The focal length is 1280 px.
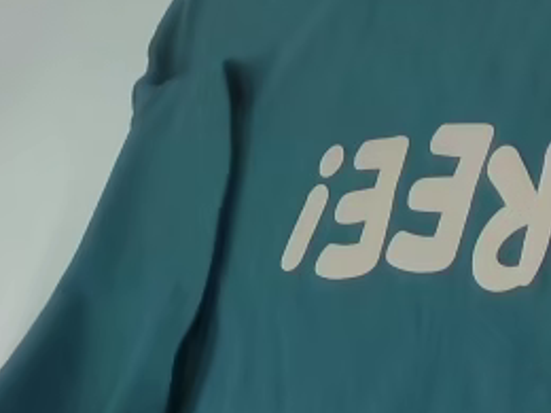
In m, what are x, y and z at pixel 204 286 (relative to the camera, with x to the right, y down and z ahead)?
(-0.030, 0.034, 0.533)

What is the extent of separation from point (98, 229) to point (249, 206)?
0.126 metres

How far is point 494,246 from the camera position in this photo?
1.316 ft

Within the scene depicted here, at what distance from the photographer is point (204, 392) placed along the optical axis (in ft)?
1.656

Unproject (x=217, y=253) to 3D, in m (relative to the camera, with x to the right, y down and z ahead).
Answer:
(-0.025, 0.020, 0.540)

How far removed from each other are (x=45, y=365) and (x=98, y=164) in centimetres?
13.9

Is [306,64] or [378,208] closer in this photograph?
[378,208]

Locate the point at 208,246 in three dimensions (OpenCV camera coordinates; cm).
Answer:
(-2.8, 1.7, 54.0)

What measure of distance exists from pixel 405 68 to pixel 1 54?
0.489m

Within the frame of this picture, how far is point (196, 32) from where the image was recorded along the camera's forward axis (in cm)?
63.1

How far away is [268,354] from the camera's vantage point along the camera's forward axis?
479 millimetres

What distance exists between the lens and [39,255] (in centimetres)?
70.4

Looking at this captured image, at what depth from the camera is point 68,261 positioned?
66.8 centimetres

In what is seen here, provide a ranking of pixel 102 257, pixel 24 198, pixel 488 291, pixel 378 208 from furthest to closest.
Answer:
pixel 24 198 → pixel 102 257 → pixel 378 208 → pixel 488 291

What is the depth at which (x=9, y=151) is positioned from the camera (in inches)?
31.89

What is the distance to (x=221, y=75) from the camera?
585mm

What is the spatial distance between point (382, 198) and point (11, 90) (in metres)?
0.455

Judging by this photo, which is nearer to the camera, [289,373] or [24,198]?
[289,373]

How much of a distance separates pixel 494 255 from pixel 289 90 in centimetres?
17.1

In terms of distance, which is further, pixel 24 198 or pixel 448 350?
pixel 24 198

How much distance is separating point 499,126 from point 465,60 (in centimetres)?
3.9

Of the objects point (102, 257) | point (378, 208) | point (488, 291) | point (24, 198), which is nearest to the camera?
point (488, 291)

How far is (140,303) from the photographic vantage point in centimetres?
56.3
